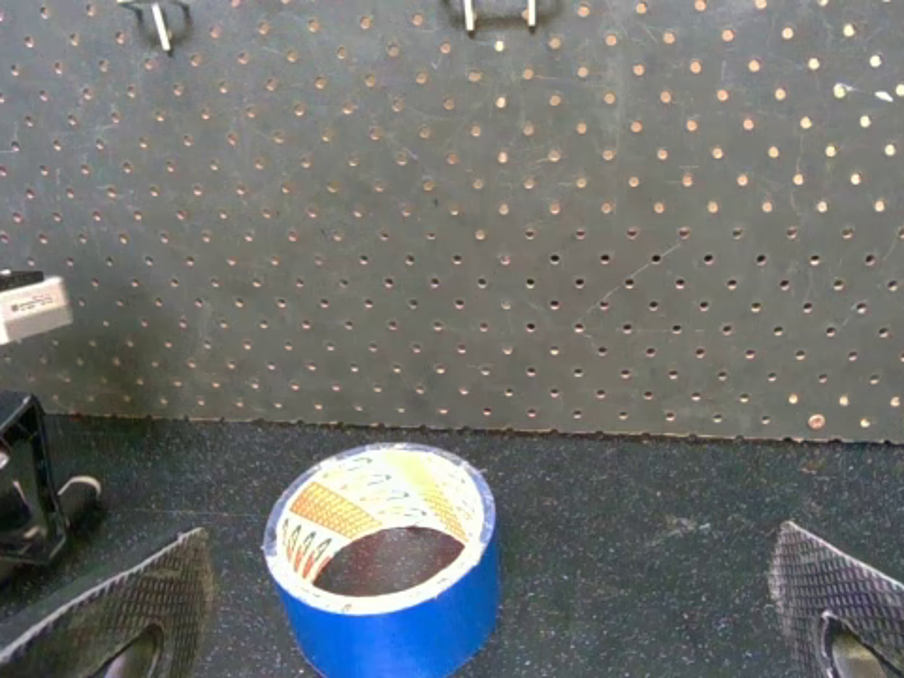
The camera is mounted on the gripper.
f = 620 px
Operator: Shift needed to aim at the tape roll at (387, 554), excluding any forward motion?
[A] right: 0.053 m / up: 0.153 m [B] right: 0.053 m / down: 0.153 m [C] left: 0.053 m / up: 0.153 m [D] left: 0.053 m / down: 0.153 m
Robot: D
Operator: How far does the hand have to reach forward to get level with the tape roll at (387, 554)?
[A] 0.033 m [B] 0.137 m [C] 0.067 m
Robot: B
